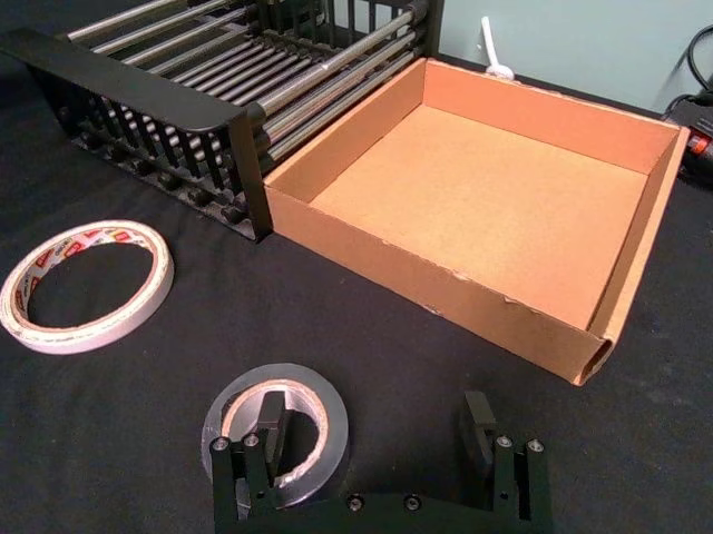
Can you estimate how far pixel (114, 88) is from the brown box @ (425, 284)?
a) 199 mm
b) 120 mm
-> a
Checking: how far is the black box @ (144, 95) from the silver tape @ (328, 423)?
a) 135 mm
b) 192 mm
-> b
Where along the depth axis is the brown box @ (425, 284), counting from the camera?
a) 229 mm
b) 376 mm
-> a
What's the depth of the silver tape @ (328, 423) in this frame?
a) 189 mm
b) 279 mm
c) 413 mm
d) 127 mm
-> a
What's the camera's distance to the black box @ (144, 95)?
a) 229 mm
b) 69 mm
c) 126 mm
-> a
Need to know the nearer one: pixel (338, 259) or pixel (627, 92).
a) pixel (338, 259)
b) pixel (627, 92)
-> a
